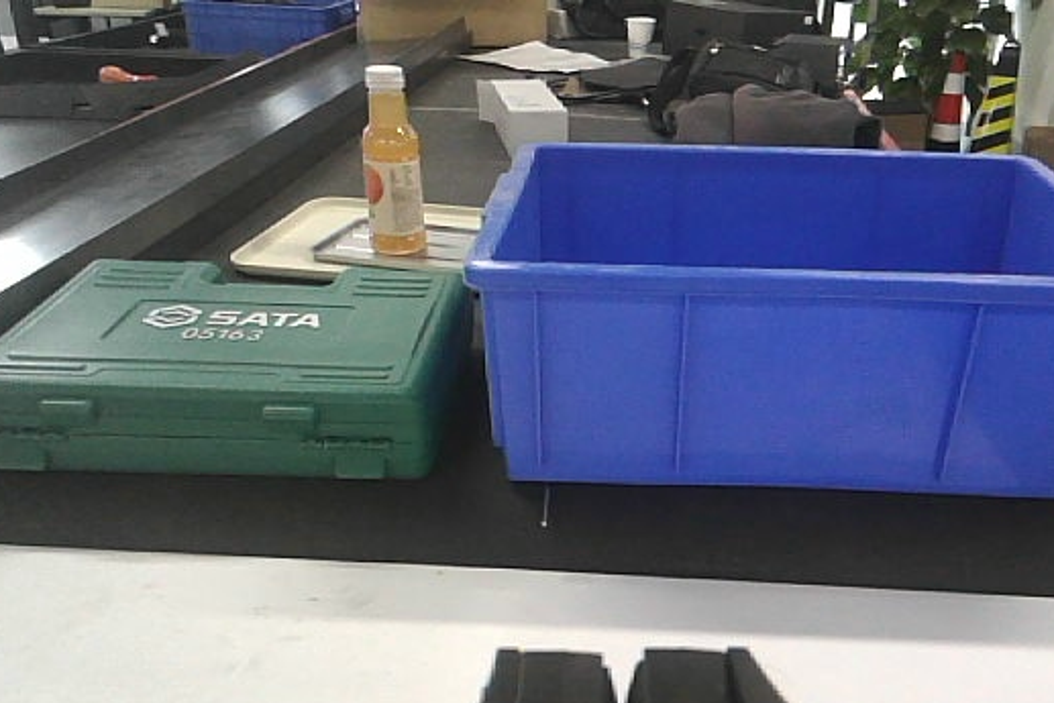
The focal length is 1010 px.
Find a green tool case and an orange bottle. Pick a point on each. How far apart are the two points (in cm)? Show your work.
Green tool case: pixel (155, 365), depth ≈ 73.0 cm
Orange bottle: pixel (390, 143), depth ≈ 108.6 cm
Difference in the image plane ≈ 28.5 cm
Depth difference = 108.6 − 73.0 = 35.6 cm
Distance = √(difference in the image plane² + depth difference²) = √(28.5² + 35.6²) = 45.6 cm
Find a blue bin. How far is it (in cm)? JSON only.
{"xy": [712, 314], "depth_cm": 66.0}
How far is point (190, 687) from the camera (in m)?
0.607
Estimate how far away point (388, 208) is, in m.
1.115
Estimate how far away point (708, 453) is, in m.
0.716
